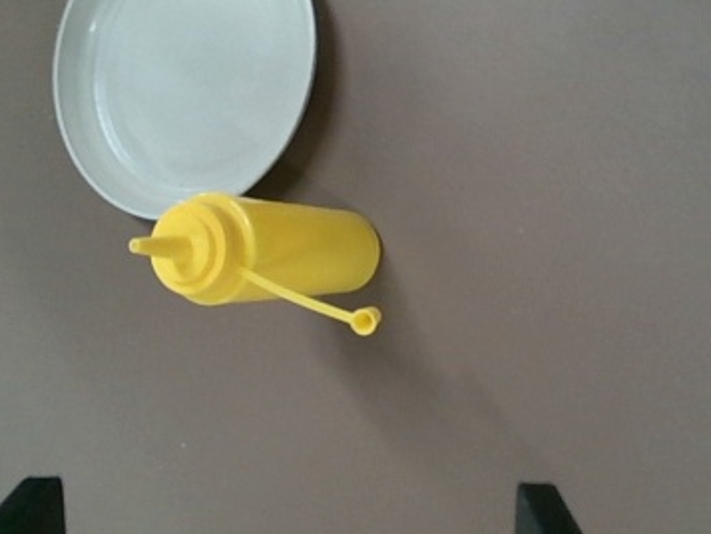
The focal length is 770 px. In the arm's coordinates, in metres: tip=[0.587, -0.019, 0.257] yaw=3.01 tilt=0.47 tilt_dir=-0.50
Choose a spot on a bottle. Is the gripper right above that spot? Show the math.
Bottle: at (273, 250)
Where the gripper would land: (535, 354)
Gap right in the image ≈ -0.086 m
Gap up in the image ≈ 0.054 m
Image right, in the arm's axes = (cos(yaw), sin(yaw)) = (cos(3.01), sin(3.01)) = (-0.991, 0.131)
Image up, in the arm's axes = (-sin(yaw), cos(yaw)) = (-0.131, -0.991)
Move = gap right × image right + gap up × image up = -0.086 × (-0.991, 0.131) + 0.054 × (-0.131, -0.991) = (0.078, -0.065) m
Target = tip + move = (0.587, -0.019) + (0.078, -0.065) = (0.665, -0.084) m
Length of the move = √(0.078² + (-0.065)²) = 0.102 m
Lined up (within 0.02 m)? 0.102 ≥ 0.02, so no
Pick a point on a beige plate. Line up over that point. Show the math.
Beige plate: at (184, 58)
Where the gripper would land: (535, 354)
Gap right in the image ≈ -0.218 m
Gap up in the image ≈ 0.179 m
Image right, in the arm's axes = (cos(yaw), sin(yaw)) = (cos(3.01), sin(3.01)) = (-0.991, 0.131)
Image up, in the arm's axes = (-sin(yaw), cos(yaw)) = (-0.131, -0.991)
Move = gap right × image right + gap up × image up = -0.218 × (-0.991, 0.131) + 0.179 × (-0.131, -0.991) = (0.193, -0.206) m
Target = tip + move = (0.587, -0.019) + (0.193, -0.206) = (0.780, -0.225) m
Length of the move = √(0.193² + (-0.206)²) = 0.282 m
Lined up before the move (within 0.02 m)? 0.282 ≥ 0.02, so no
